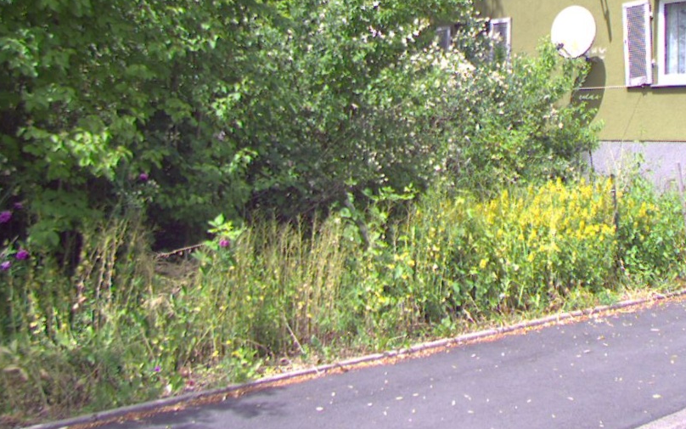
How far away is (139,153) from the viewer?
19.3 feet

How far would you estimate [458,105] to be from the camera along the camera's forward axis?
1042 centimetres

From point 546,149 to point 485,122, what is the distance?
113 centimetres

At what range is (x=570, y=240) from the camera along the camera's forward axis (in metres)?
7.43

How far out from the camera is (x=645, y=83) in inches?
505

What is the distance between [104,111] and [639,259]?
5.03 meters

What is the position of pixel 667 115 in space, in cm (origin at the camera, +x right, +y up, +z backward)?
(496, 145, -1254)

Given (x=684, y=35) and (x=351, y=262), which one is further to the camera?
(x=684, y=35)

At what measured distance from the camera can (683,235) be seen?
8.46 m

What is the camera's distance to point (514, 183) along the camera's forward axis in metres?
8.16

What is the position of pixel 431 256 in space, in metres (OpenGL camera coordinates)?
(0.69, -0.30, -6.51)

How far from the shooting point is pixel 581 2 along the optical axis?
13.5 meters

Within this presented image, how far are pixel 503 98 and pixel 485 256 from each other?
4.16 m

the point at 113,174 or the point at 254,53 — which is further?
the point at 254,53

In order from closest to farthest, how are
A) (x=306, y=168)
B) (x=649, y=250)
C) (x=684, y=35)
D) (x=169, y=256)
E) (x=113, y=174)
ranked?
(x=113, y=174), (x=169, y=256), (x=306, y=168), (x=649, y=250), (x=684, y=35)

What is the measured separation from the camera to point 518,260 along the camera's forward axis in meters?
6.89

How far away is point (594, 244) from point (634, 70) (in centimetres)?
647

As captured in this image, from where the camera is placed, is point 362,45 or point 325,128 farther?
point 325,128

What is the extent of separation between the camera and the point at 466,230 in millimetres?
6727

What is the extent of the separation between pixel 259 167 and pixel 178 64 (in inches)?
41.4

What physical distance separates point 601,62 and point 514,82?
13.4 feet

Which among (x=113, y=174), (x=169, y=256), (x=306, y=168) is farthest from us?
(x=306, y=168)

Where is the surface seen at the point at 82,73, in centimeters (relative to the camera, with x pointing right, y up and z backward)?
(-177, 93, -577)
